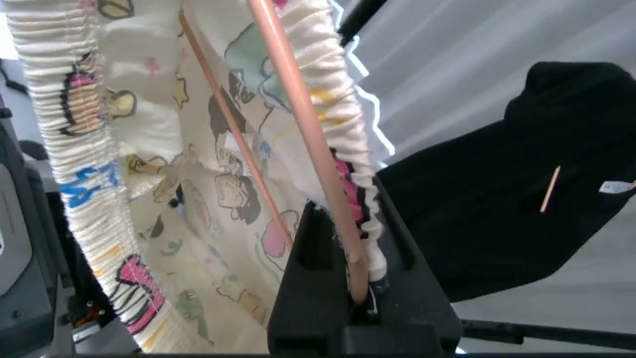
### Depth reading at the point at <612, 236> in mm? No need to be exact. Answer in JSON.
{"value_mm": 845}

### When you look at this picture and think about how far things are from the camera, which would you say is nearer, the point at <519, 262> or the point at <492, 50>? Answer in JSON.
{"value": "point at <519, 262>"}

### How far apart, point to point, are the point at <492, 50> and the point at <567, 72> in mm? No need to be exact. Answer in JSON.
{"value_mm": 538}

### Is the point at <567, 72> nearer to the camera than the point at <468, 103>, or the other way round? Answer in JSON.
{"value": "point at <567, 72>"}

